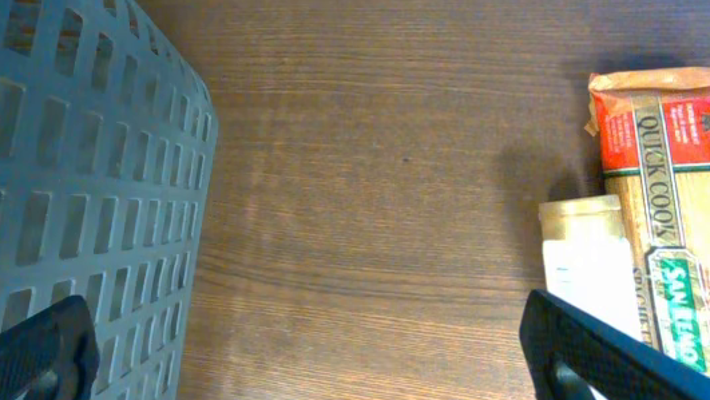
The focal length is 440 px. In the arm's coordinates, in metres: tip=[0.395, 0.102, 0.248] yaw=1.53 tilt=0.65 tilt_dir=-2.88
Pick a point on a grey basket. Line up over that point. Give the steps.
Grey basket: pixel (28, 151)
Spot straight below the gripper: (377, 258)
Offset right in the image: about -0.111 m
Offset up in the image: about 0.046 m
Image right, in the arm's axes = (cos(yaw), sin(yaw)) = (cos(1.53), sin(1.53)) = (0.041, 0.999)
Image up, in the arm's axes = (-sin(yaw), cos(yaw)) = (-0.999, 0.041)
Move = offset right * image right + offset up * image up = -0.111 * (0.041, 0.999) + 0.046 * (-0.999, 0.041) = (-0.051, -0.109) m
Target = tip + move = (0.395, 0.102) + (-0.051, -0.109) = (0.344, -0.007) m
Length of the move = sqrt((-0.051)^2 + (-0.109)^2) = 0.120 m
Lined up before the move (within 0.02 m)? 0.120 >= 0.02, so no
